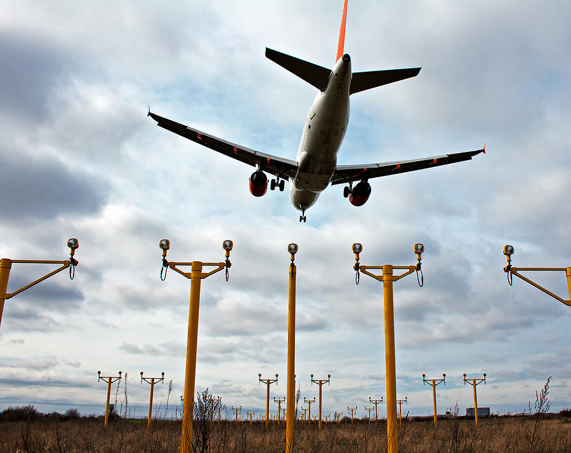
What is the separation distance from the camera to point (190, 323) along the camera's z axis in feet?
36.8

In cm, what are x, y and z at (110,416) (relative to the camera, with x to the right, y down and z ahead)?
(-1719, 1865, 4419)

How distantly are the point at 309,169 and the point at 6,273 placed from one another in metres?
14.4

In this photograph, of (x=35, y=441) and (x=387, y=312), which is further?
(x=35, y=441)

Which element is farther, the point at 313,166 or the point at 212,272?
the point at 313,166

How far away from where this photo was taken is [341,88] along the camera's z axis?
17844mm

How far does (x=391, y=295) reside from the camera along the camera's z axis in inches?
479

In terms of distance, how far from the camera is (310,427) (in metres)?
36.1

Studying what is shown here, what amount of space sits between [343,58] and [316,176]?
7044mm

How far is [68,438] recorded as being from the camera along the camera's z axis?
21.5 metres

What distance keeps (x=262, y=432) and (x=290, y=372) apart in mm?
16297

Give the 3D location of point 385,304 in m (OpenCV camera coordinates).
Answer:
(2.68, 2.07, 12.04)

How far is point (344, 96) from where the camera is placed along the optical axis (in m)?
18.2

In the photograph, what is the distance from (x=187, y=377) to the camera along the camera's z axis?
10.6 m

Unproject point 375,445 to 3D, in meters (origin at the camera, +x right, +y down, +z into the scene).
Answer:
(3.24, 7.82, 16.11)

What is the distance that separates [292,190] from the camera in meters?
27.3

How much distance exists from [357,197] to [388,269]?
1146 cm

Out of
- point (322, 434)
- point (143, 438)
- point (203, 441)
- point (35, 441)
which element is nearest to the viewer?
point (203, 441)

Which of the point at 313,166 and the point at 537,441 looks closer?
the point at 537,441

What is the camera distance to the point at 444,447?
13398mm

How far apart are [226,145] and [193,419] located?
17343 millimetres

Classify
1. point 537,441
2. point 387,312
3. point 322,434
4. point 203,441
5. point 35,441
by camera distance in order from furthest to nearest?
point 322,434
point 35,441
point 537,441
point 387,312
point 203,441

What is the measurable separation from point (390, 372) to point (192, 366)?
4917 millimetres
